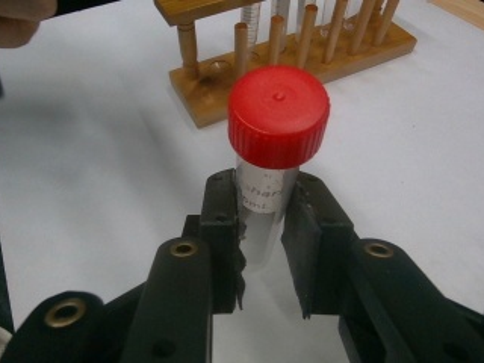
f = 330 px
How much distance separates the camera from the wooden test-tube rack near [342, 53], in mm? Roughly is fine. I'd estimate 309 mm.
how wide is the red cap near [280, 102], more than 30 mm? No.
